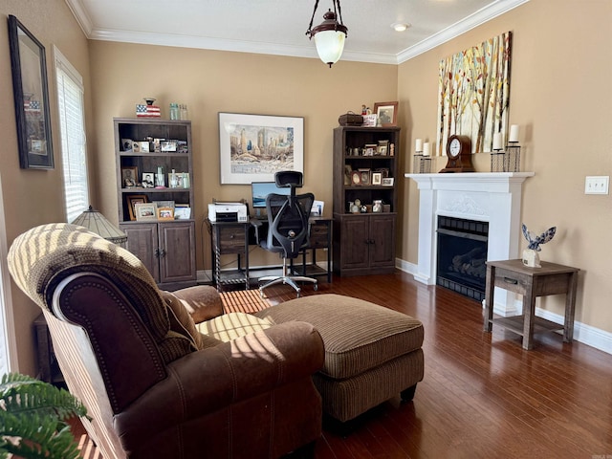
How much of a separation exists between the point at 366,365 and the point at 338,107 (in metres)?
3.99

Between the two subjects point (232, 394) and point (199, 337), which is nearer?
point (232, 394)

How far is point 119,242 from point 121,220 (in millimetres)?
1457

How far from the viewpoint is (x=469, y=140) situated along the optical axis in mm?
4145

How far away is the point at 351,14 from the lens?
3990 millimetres

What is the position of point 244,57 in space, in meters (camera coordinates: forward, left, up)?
(4.84, 0.72, 2.01)

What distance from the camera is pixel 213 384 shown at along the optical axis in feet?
4.50

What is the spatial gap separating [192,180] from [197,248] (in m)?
0.89

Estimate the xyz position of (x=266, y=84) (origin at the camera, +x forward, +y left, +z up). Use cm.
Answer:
(496, 48, 174)

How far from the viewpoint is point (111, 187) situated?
456 centimetres

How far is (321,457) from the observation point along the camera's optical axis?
6.02 feet

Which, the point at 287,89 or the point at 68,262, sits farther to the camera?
the point at 287,89

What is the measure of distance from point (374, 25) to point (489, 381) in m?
3.54

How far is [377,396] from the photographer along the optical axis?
2021mm

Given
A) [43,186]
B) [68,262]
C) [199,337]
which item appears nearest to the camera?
[68,262]

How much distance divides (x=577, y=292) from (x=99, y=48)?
16.5 feet

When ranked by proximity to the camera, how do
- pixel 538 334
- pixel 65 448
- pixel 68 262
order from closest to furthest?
1. pixel 65 448
2. pixel 68 262
3. pixel 538 334

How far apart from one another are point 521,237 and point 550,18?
177 centimetres

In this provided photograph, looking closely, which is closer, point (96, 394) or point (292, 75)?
point (96, 394)

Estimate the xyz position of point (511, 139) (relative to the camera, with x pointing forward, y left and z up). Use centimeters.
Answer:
(354, -175, 77)

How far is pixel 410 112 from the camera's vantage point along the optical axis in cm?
521

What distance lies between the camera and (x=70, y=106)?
11.4 feet

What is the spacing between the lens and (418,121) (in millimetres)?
5062
